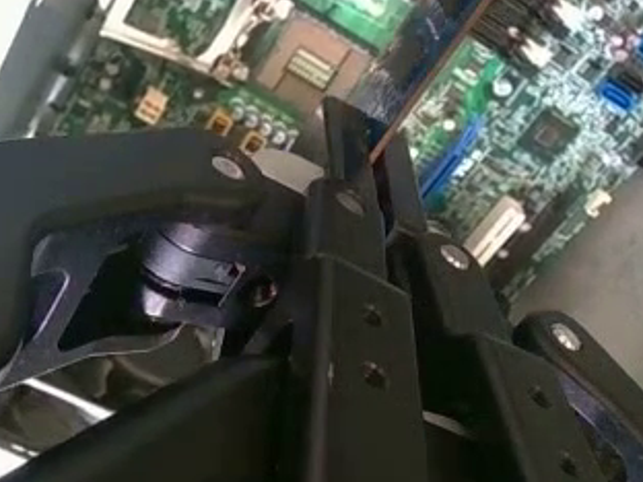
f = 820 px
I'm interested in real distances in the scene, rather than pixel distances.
direct distance the point at (x=596, y=476)–the point at (x=400, y=64): 9.0 cm
how much farther the point at (x=635, y=171) is than the point at (x=40, y=204): 30.1 cm
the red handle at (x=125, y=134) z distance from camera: no red handle in view
